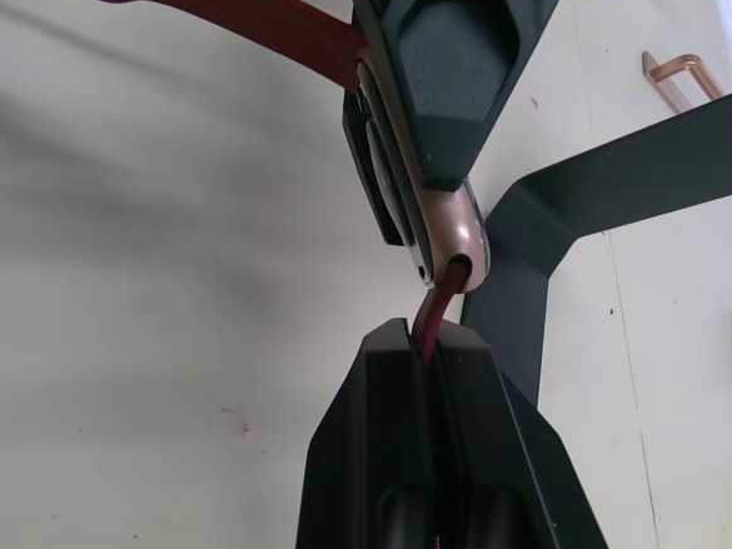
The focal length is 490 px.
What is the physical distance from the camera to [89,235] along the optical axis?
126 millimetres

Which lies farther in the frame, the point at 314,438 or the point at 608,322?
the point at 608,322

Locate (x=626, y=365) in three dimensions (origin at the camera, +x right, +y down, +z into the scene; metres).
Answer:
(0.156, 0.055, 0.292)

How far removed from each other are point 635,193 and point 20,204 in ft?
0.748

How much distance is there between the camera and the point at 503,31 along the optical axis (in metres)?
0.064

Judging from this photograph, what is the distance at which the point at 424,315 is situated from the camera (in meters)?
0.076

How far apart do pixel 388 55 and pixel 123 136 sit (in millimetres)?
105

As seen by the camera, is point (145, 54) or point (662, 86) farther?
point (662, 86)

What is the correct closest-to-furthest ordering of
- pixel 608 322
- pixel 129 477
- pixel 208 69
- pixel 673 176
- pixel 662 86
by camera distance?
pixel 129 477, pixel 208 69, pixel 673 176, pixel 608 322, pixel 662 86

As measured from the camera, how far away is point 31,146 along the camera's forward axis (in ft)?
0.403

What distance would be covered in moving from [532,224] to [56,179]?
0.197 metres

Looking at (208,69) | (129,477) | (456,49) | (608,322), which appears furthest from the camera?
(608,322)

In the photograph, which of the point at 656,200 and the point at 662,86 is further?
the point at 662,86

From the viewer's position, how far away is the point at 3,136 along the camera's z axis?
119mm

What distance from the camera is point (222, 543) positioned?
128 mm

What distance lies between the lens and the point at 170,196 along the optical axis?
0.466 feet

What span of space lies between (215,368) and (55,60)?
0.095m

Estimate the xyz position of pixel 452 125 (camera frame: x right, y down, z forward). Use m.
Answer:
(0.012, -0.020, 0.066)

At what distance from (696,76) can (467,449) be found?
1.605 feet

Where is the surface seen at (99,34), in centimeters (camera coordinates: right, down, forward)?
(-7.7, -6.9, 14.0)

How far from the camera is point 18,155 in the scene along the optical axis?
0.396 feet

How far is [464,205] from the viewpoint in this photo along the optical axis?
0.072 m

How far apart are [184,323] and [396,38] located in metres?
0.102
